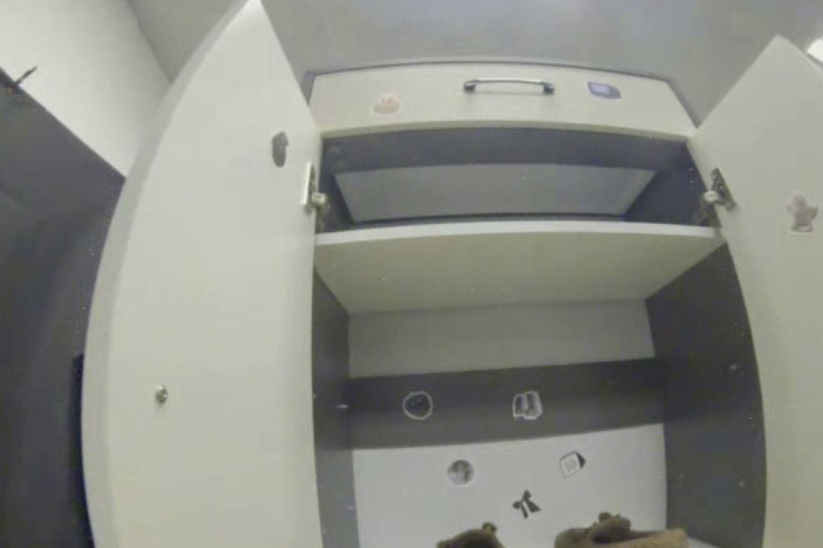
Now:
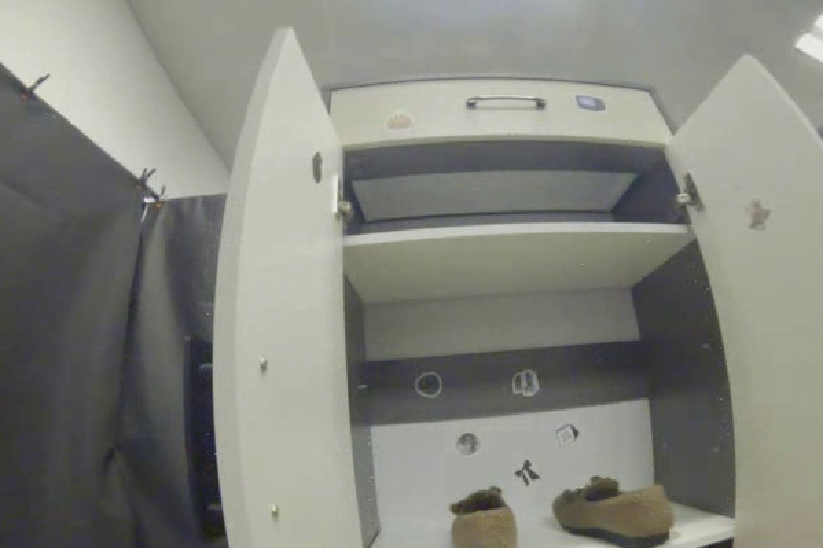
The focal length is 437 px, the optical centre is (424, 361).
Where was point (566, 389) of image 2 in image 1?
[572, 412]
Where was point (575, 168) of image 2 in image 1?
[586, 162]
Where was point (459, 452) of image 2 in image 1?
[451, 481]
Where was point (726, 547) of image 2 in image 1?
out of view
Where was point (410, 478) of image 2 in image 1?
[394, 510]
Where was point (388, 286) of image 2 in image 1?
[373, 293]
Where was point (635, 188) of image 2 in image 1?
[652, 188]
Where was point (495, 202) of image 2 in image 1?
[496, 201]
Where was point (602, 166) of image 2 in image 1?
[616, 162]
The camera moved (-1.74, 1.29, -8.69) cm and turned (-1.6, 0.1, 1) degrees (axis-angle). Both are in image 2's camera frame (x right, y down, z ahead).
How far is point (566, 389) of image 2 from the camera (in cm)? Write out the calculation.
In image 1: (572, 412)
Lens distortion: too large to triangulate
Depth ≈ 77.6 cm
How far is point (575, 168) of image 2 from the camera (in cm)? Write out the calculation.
In image 1: (586, 162)
Lens distortion: too large to triangulate
Depth ≈ 62.4 cm
